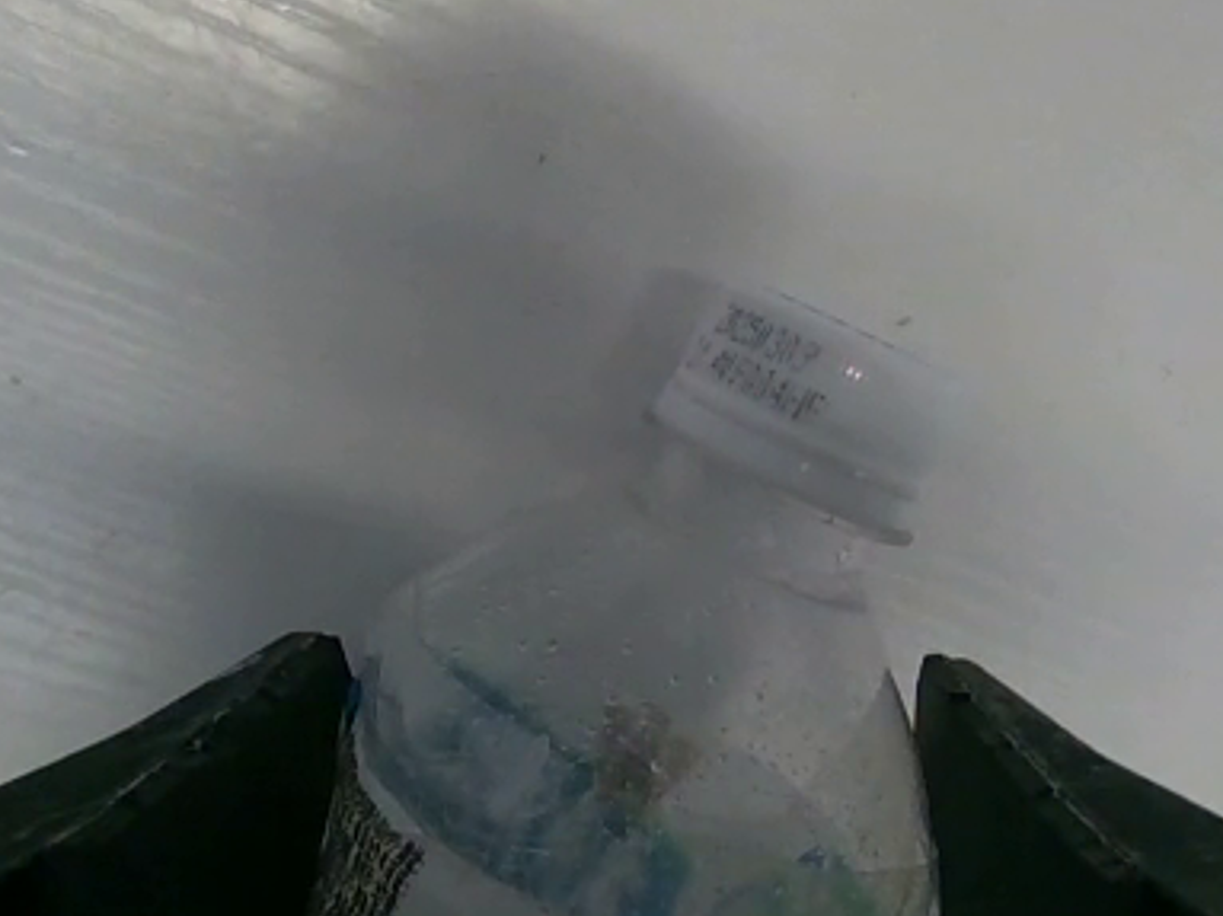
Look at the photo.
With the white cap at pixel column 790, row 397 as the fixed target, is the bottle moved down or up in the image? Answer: up
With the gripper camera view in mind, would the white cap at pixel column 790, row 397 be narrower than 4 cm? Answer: yes
